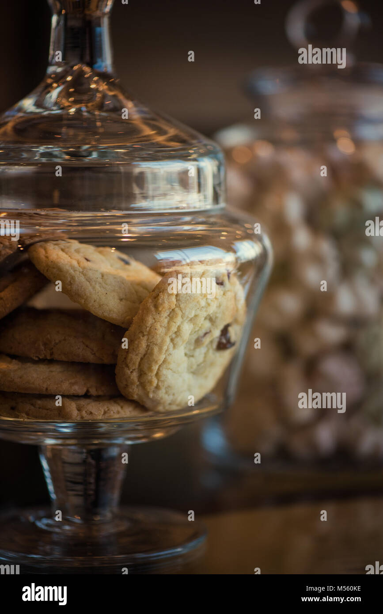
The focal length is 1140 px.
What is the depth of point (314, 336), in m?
0.726
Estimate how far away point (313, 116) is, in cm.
75.0
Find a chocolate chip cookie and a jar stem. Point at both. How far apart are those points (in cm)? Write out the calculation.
Chocolate chip cookie: at (181, 340), depth ≈ 53.6 cm
Jar stem: at (84, 481), depth ≈ 58.7 cm
Offset across the image ≈ 8.9 cm
Depth offset = 58.7 − 53.6 = 5.1 cm
Distance = √(offset across the image² + depth offset²) = √(8.9² + 5.1²) = 10.3 cm
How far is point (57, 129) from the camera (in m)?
0.553
